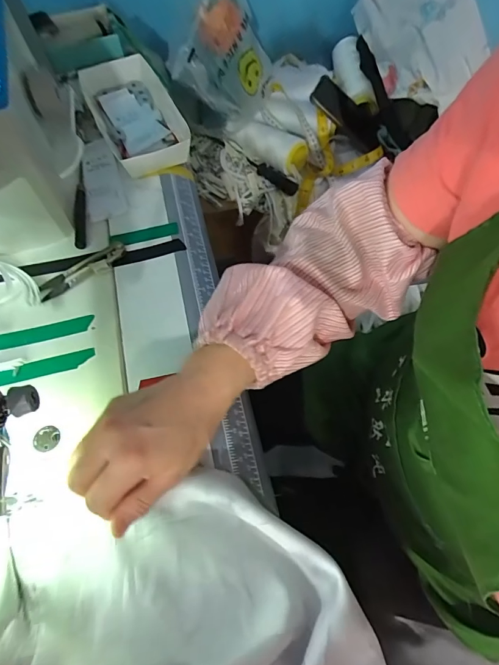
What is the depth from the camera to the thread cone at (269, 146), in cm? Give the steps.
Edge pixels: (230, 135), (305, 165)
Physical span across the view ≈ 14.3 cm
Apparent span = √((305 - 230)² + (165 - 135)²) = 81 px
Focal length ≈ 390 px
Depth = focal length × physical span / apparent span = 390 × 14.3 / 81 = 68.9 cm
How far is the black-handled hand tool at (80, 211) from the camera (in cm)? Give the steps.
Edge pixels: (80, 161), (80, 249)
Physical span across the view ≈ 10.0 cm
Apparent span = 249 - 161 = 88 px
Depth = focal length × physical span / apparent span = 390 × 10.0 / 88 = 44.3 cm
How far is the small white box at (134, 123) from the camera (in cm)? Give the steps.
Edge pixels: (118, 59), (190, 178)
Physical span across the view ≈ 17.4 cm
Apparent span = √((190 - 118)² + (178 - 59)²) = 139 px
Depth = focal length × physical span / apparent span = 390 × 17.4 / 139 = 48.8 cm
